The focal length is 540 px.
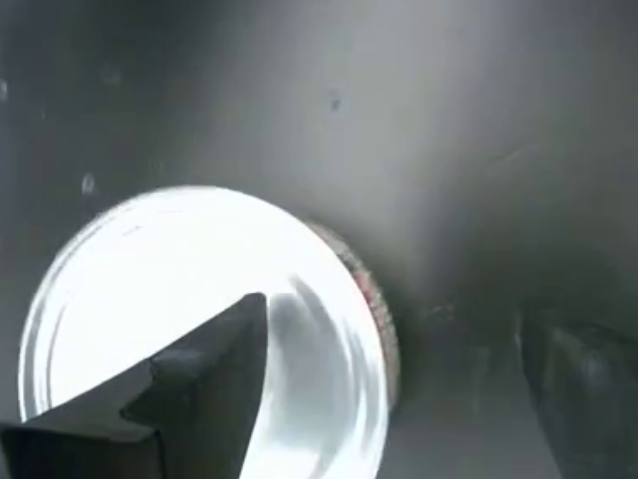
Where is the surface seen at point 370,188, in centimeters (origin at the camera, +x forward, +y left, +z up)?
(14.4, -1.4, 1.4)

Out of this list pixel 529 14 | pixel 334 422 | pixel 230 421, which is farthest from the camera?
pixel 529 14

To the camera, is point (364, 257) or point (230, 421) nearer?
point (230, 421)

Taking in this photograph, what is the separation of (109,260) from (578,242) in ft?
0.368

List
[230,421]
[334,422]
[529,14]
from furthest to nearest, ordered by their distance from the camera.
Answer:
[529,14] > [334,422] > [230,421]

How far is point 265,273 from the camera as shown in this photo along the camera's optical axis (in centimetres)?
11.5

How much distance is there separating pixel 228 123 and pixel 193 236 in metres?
0.047

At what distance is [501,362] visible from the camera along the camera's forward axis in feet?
0.450

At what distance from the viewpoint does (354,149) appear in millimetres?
145

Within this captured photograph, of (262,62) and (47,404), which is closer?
(47,404)

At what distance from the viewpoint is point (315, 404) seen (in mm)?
114

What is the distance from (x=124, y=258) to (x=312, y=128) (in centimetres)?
6.0

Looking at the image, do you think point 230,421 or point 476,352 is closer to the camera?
point 230,421

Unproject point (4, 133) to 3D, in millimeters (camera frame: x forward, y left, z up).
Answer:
(165, 96, 33)

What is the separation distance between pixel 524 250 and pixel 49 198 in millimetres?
136

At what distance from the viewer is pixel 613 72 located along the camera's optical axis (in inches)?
5.21

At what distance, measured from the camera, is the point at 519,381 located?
93 millimetres

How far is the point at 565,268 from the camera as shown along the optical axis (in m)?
0.134

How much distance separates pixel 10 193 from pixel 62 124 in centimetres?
2.7

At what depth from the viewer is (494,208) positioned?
0.138m

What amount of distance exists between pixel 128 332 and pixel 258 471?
41 millimetres

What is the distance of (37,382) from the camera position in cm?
12.4

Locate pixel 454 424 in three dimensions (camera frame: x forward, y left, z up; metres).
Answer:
(0.139, -0.035, -0.047)
